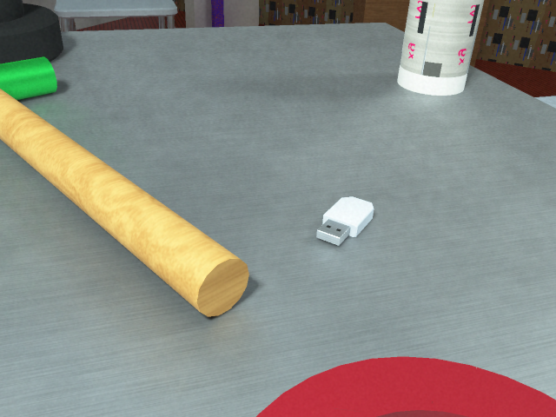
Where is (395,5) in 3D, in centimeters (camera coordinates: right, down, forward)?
(51.5, -88.8, 233.0)

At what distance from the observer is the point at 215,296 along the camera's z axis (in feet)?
0.652

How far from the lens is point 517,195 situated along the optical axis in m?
0.297

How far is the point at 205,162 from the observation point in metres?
0.318

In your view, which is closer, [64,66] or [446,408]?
[446,408]

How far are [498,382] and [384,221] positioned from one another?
0.407ft

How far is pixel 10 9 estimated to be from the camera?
0.453 metres

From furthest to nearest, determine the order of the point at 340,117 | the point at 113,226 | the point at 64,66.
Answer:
the point at 64,66 > the point at 340,117 > the point at 113,226

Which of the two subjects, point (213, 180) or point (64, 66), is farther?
point (64, 66)

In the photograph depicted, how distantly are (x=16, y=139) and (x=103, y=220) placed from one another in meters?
0.098

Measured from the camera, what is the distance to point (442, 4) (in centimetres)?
40.2

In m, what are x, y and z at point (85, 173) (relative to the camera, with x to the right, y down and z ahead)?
(-0.090, -0.017, 0.250)

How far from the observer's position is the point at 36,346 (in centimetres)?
18.9

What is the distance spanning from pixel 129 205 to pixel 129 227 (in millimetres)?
11

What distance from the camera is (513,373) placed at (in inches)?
7.36

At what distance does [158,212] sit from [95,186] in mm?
41

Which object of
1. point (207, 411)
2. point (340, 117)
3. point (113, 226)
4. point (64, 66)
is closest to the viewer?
point (207, 411)

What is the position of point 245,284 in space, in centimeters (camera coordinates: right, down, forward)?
(-1.3, 3.0, 20.8)

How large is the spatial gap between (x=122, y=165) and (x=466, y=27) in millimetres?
281

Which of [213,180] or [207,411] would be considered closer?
[207,411]

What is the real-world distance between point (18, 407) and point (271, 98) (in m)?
0.300

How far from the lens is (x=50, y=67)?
0.393 m

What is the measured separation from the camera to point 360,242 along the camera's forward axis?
25.2 cm
